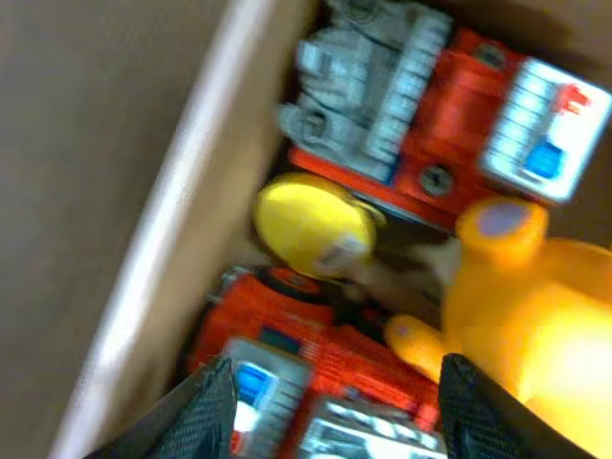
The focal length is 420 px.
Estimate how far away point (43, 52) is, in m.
0.197
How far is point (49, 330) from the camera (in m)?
0.213
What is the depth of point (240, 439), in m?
0.132
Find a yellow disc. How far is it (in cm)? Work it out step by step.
Pixel: (315, 225)
Opposite edges: (259, 199), (370, 254)
Size in pixels = sqrt((370 - 259)^2 + (254 - 199)^2) = 124 px
Real size ≈ 5.1 cm
Distance from the camera = focal length * real size / size in pixels = 420 * 5.1 / 124 = 17.3 cm
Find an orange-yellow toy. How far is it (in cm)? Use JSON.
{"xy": [582, 319], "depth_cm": 10.3}
